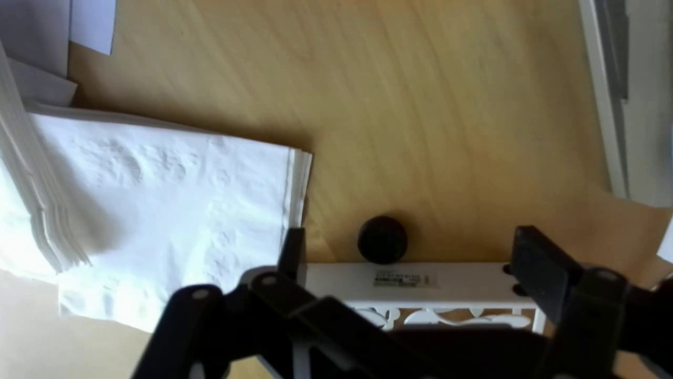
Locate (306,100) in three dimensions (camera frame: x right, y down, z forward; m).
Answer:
(-0.018, -0.050, 0.213)

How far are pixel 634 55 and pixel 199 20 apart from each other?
216 mm

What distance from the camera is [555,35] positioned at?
0.184m

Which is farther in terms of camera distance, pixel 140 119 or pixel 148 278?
pixel 148 278

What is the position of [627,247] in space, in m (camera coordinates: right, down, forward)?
(0.168, 0.032, 0.225)

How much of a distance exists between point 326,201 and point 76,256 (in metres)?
0.171

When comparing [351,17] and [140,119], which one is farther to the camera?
[140,119]

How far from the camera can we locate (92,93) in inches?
9.05

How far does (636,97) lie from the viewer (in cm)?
19.2

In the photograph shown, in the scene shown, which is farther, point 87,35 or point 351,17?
point 87,35

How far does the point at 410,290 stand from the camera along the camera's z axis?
0.225 m

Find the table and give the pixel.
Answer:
(420,132)

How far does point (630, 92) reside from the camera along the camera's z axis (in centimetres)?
19.1

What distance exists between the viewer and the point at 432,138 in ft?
0.695

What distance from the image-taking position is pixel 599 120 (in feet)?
0.651

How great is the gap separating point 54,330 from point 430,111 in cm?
35.3

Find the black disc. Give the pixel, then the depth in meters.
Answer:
[383,240], 0.235 meters

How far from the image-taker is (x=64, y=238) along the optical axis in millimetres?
247

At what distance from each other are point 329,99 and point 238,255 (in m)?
0.120

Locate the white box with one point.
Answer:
[342, 279]
